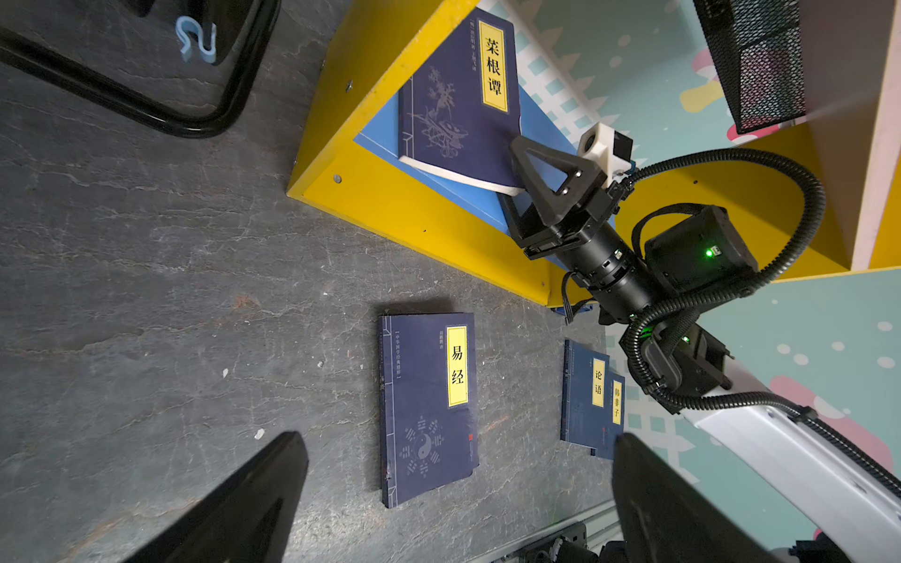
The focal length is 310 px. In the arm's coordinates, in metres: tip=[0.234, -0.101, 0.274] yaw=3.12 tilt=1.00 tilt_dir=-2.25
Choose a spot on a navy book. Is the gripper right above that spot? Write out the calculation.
Navy book: at (458, 98)
Going straight down, the gripper lands at: (250, 394)
Offset right in the picture ~ 0.088 m
Offset up in the picture ~ 0.233 m
Picture right, in the arm's axes = (cos(yaw), sin(yaw)) = (cos(3.12), sin(3.12)) = (-1.000, 0.022)
Picture up, in the arm's axes = (-sin(yaw), cos(yaw)) = (-0.022, -1.000)
Move = offset right * picture right + offset up * picture up = 0.088 * (-1.000, 0.022) + 0.233 * (-0.022, -1.000) = (-0.093, -0.231) m
Target = tip + move = (0.234, -0.101) + (-0.093, -0.231) = (0.141, -0.332) m
Distance to move = sqrt((-0.093)**2 + (-0.231)**2) = 0.249 m
Lined up (within 0.02 m)? 0.249 >= 0.02, so no
